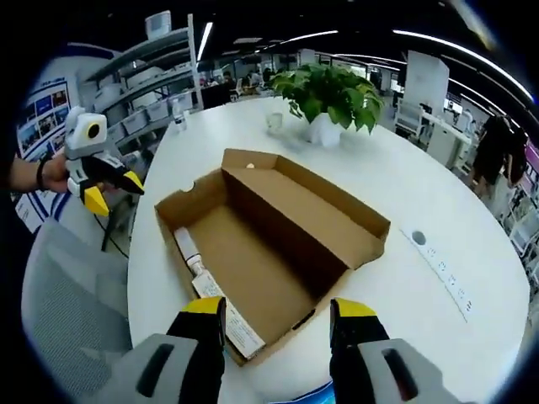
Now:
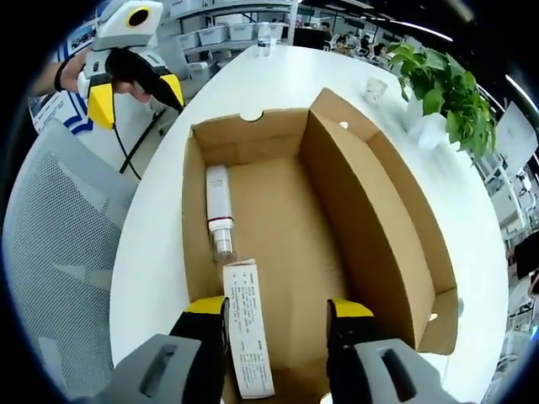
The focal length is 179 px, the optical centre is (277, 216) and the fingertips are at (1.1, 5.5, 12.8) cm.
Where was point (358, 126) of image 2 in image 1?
[261, 161]
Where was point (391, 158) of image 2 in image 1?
[296, 170]
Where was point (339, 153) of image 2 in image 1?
[251, 191]
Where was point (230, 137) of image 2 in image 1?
[180, 206]
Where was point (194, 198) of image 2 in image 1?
[174, 252]
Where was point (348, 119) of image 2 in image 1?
[252, 161]
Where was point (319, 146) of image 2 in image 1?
[236, 188]
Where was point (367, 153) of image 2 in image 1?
[276, 177]
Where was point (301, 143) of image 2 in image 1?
[226, 191]
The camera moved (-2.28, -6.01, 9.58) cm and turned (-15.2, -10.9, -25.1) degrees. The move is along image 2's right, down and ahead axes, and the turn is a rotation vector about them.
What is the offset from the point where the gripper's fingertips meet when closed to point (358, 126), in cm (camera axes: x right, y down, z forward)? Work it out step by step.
Match in image 1: (261, 161)
Lens distortion: too large to triangulate
Estimated depth ~ 24.6 cm
Right of the camera ~ 13.3 cm
Down from the camera ~ -14.9 cm
Offset = (right, down, depth) - fingertips = (13.3, -14.9, 24.6) - (1.1, 5.5, 12.8) = (12.2, -20.4, 11.8) cm
Between the fingers? no
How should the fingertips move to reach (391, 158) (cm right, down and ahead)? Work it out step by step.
Match in image 1: (296, 170)
Lens distortion: too large to triangulate
Estimated depth ~ 24.4 cm
Right of the camera ~ 19.0 cm
Down from the camera ~ -9.7 cm
Offset = (right, down, depth) - fingertips = (19.0, -9.7, 24.4) - (1.1, 5.5, 12.8) = (17.9, -15.2, 11.6) cm
Between the fingers? no
